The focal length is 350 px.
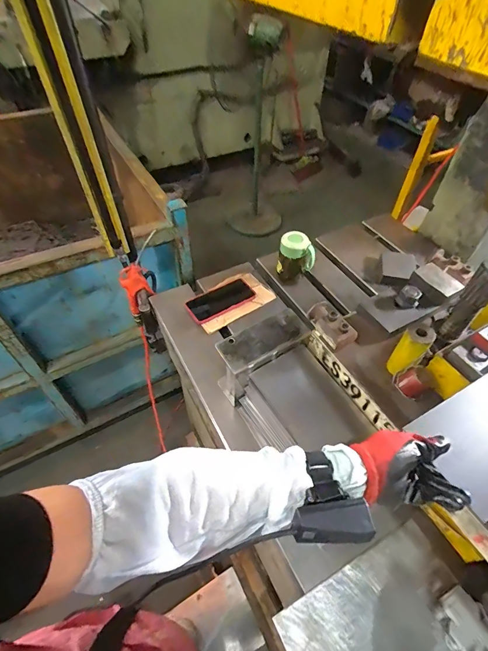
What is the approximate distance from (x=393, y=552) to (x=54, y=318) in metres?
1.08

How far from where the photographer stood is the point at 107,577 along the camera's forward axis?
10.14 inches

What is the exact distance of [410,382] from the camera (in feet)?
1.75

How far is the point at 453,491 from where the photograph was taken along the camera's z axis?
15.15 inches

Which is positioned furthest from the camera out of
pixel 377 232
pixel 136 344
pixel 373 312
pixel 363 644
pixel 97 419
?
pixel 97 419

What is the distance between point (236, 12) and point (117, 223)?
1924 millimetres

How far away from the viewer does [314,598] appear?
1.601ft

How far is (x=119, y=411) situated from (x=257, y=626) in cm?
97.3

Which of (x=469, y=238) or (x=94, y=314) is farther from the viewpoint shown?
(x=94, y=314)

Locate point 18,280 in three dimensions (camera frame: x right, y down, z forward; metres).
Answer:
(-0.603, -0.120, 0.928)

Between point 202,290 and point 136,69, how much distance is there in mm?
2049

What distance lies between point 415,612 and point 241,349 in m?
0.45

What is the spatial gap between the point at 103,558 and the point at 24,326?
103.0 cm

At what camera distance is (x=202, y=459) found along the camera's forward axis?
34.1 centimetres

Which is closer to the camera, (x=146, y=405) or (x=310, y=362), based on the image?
(x=310, y=362)

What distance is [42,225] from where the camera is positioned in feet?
5.90

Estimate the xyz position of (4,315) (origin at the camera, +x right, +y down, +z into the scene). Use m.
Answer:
(-0.707, -0.028, 1.025)

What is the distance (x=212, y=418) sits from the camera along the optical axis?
747 mm

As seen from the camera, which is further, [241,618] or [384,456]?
[241,618]

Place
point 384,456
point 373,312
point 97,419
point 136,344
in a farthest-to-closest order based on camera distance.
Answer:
point 97,419 → point 136,344 → point 373,312 → point 384,456

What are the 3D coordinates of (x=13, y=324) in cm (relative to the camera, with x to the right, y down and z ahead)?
(-71.0, -0.4, 106.6)

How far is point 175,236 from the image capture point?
1058 millimetres

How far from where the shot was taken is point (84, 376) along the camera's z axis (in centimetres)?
133.3
